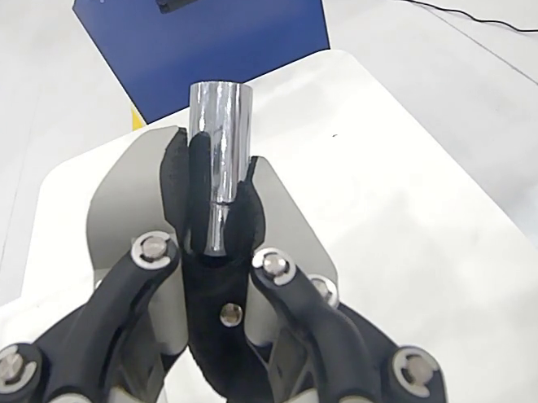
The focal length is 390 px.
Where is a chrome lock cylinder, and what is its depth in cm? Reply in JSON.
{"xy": [219, 152], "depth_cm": 10.7}
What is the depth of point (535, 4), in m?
1.45
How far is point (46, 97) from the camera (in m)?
2.29
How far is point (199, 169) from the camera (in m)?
0.11
